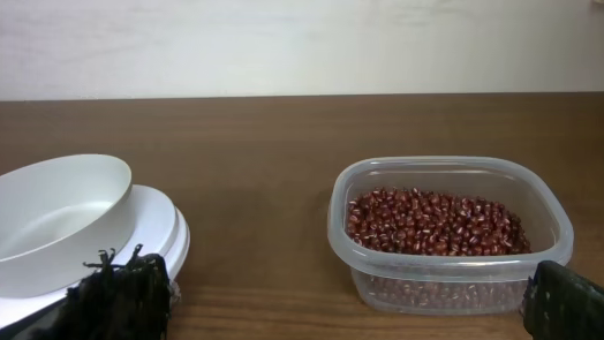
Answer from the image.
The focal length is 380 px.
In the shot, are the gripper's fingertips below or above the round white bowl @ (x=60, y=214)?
Below.
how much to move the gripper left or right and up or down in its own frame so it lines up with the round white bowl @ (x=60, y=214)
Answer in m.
Left: 0.247 m / down: 0.115 m.
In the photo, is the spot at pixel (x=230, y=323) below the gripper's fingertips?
Yes.
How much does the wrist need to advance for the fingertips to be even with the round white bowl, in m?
Roughly 0.183 m.
